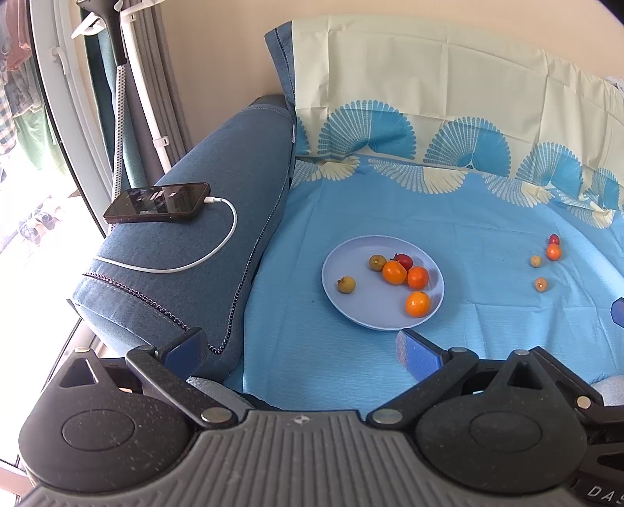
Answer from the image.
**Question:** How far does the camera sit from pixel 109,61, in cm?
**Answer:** 52.1 cm.

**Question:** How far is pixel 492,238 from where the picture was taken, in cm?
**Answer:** 52.5 cm.

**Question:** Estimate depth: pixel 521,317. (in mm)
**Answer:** 385 mm.

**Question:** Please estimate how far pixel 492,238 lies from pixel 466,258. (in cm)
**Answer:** 10.6 cm.

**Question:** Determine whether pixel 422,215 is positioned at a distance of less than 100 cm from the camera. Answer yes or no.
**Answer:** Yes.

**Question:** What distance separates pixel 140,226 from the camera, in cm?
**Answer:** 34.0 cm.

